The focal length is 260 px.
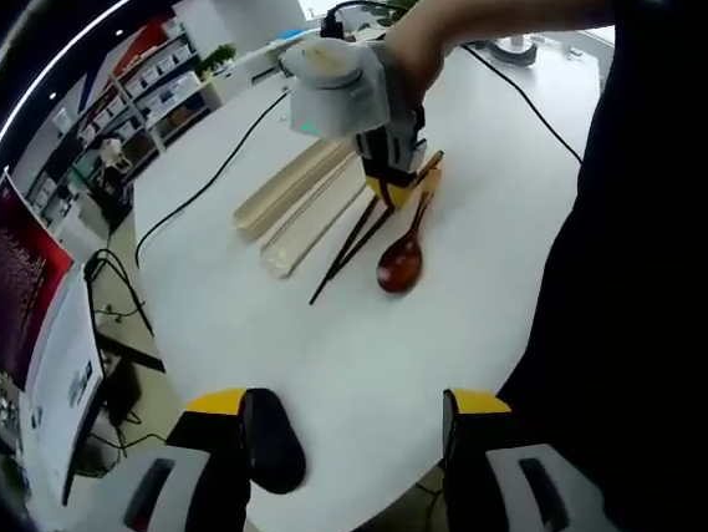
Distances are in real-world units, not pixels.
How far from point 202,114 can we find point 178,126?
0.46m

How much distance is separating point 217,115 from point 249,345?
95.8 cm

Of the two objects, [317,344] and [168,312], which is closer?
[317,344]

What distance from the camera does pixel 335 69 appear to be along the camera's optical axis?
0.374 feet

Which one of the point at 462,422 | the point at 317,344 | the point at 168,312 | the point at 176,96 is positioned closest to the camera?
the point at 462,422

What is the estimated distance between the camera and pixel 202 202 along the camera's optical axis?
1.413 ft

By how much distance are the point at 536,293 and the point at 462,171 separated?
0.600 feet

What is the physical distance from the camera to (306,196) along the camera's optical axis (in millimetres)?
346

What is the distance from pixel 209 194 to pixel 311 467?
1.540ft

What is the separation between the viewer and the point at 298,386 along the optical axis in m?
0.22

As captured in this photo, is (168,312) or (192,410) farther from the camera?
(168,312)

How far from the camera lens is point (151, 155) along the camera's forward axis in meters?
3.15

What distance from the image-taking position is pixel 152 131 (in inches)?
81.31

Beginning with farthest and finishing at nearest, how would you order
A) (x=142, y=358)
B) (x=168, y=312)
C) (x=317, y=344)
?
1. (x=142, y=358)
2. (x=168, y=312)
3. (x=317, y=344)

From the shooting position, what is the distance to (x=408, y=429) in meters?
0.17

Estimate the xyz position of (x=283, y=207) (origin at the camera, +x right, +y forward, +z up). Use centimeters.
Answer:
(-9.4, 33.5, 7.8)

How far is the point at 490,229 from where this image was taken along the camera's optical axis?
250mm

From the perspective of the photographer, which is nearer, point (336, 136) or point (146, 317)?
point (336, 136)

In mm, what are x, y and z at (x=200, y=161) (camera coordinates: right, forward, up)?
(-393, 554, 269)

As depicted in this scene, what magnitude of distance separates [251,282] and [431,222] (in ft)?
0.70

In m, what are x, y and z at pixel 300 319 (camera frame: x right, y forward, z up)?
(-0.053, 0.252, -0.052)

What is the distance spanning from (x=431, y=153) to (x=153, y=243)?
1.749 ft

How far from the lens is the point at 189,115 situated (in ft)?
10.53
